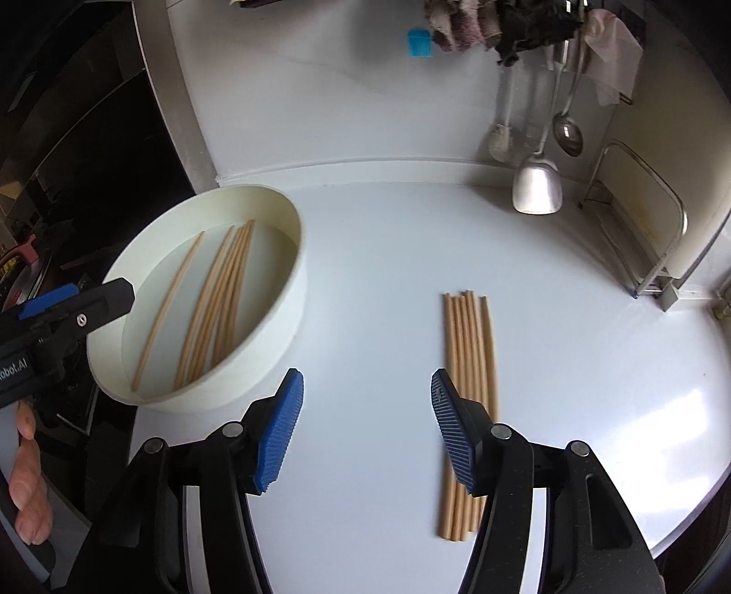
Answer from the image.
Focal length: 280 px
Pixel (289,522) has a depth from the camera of 18 cm.
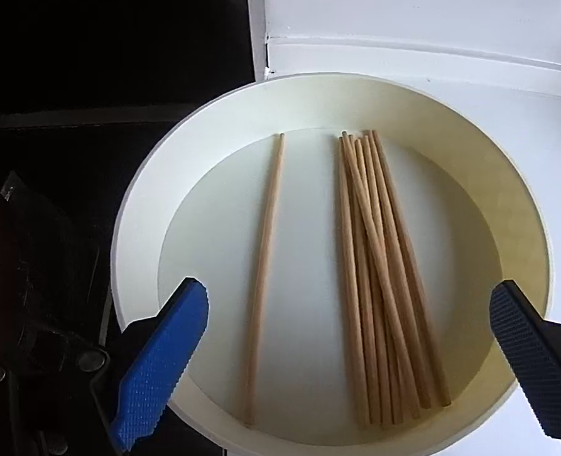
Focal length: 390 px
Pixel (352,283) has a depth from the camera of 26 cm.
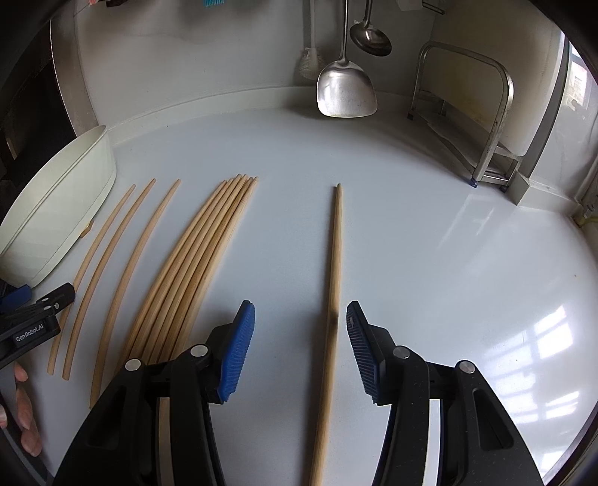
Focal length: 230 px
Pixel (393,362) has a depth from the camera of 7 cm.
